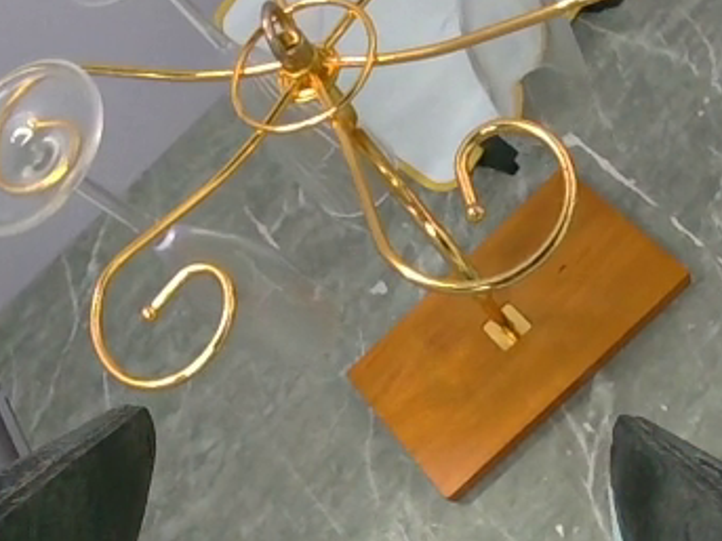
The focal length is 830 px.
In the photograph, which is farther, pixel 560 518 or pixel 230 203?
pixel 230 203

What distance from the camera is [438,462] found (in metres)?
0.531

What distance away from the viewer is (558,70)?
0.622m

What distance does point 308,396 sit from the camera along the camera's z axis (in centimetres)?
61.3

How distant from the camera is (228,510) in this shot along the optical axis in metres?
0.605

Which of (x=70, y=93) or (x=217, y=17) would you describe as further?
(x=217, y=17)

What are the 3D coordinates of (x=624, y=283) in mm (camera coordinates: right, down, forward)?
(169, 8, 525)

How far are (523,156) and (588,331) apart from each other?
0.154 m

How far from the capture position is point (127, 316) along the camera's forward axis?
2.360 ft

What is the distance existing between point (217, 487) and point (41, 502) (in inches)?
21.10

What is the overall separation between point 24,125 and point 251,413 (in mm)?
361

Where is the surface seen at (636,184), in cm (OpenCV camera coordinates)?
(19.1, -5.9, 56.8)

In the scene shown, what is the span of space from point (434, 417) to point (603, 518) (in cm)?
12.4

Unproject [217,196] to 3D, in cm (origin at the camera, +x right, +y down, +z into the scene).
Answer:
(-12.4, -6.3, 72.7)

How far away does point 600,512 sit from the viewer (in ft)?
1.624

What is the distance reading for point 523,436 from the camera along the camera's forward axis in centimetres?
52.5

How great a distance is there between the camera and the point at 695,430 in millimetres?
490

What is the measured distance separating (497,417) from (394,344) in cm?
9.3

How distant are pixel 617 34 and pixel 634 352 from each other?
24.9 cm

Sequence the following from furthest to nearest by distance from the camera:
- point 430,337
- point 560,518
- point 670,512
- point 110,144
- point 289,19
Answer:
point 110,144 > point 430,337 > point 560,518 > point 289,19 > point 670,512

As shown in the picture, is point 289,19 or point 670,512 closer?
point 670,512

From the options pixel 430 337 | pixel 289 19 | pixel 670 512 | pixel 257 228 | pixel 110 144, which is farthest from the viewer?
pixel 110 144

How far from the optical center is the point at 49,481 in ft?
0.349
